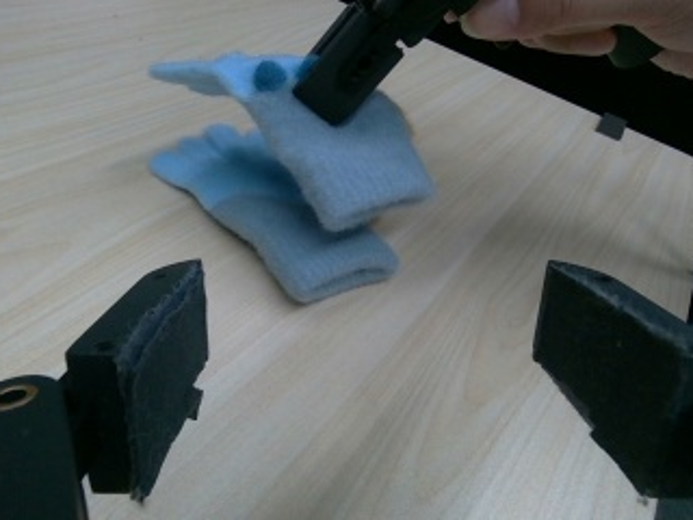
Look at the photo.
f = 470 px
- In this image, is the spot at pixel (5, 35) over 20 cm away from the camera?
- yes
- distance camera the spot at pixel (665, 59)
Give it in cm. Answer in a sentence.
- It's about 19.3 cm away.
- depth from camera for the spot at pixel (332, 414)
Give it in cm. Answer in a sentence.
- That's 16.4 cm.
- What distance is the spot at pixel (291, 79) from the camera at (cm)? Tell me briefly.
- About 18.2 cm from the camera.
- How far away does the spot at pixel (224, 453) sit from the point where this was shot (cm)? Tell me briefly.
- Maybe 14.7 cm.
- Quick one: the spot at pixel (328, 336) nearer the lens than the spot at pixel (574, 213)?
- yes
